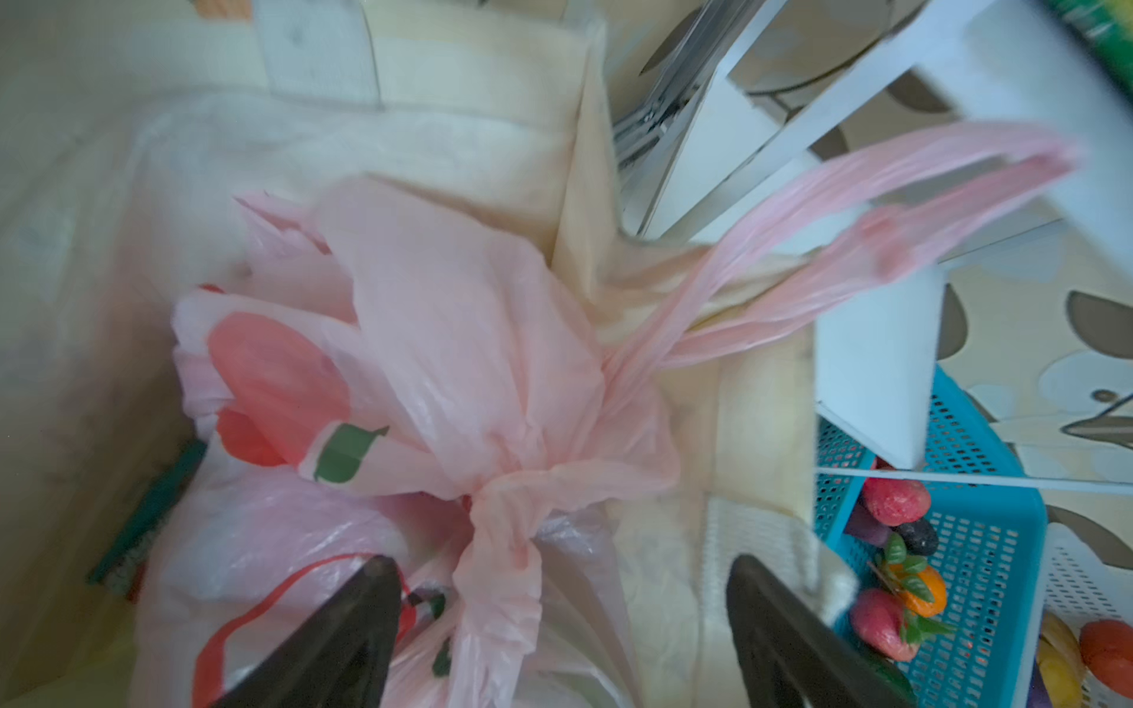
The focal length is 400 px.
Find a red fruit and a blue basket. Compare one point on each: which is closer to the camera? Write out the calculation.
Red fruit: pixel (879, 610), depth: about 43.4 cm
Blue basket: pixel (989, 522), depth: about 48.3 cm
Compare the depths: 43.4 < 48.3
Answer: red fruit
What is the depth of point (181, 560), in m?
0.12
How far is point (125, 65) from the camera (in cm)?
10.8
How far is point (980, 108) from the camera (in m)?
0.12
